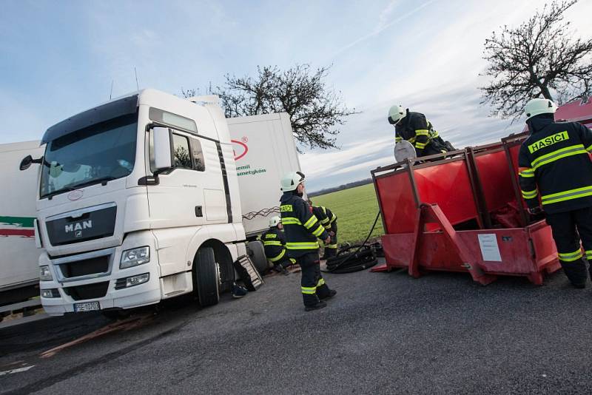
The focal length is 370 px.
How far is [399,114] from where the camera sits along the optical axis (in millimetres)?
6129

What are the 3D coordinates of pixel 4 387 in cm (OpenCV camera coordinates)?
(-300, 195, 383)

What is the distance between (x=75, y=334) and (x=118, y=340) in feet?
4.83

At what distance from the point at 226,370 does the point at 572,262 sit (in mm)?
3359

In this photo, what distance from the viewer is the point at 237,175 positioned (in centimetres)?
766

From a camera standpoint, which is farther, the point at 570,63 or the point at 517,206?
the point at 570,63

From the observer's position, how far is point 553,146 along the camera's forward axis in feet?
11.8

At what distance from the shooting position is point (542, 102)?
3744mm

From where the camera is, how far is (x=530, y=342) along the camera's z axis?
2.72 metres

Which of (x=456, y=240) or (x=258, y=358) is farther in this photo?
(x=456, y=240)

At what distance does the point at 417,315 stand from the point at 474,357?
3.34 feet

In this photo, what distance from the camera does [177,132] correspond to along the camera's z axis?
5344mm

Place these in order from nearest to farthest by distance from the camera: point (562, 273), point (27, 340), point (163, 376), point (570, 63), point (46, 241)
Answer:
point (163, 376), point (562, 273), point (46, 241), point (27, 340), point (570, 63)

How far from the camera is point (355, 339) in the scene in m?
3.37

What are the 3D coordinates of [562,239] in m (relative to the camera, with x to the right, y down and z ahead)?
(2.60, 0.41, 3.63)

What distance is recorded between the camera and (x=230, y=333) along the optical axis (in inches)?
169

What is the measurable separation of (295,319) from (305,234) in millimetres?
1055

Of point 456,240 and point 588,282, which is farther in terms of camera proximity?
point 456,240

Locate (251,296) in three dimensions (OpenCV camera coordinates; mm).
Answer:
(-715, 1604, 6055)

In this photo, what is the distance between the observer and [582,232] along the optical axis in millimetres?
3559

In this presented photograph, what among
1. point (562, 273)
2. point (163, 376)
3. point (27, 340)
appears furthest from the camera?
point (27, 340)

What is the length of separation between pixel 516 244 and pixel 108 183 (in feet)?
15.3

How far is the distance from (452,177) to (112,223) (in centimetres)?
456
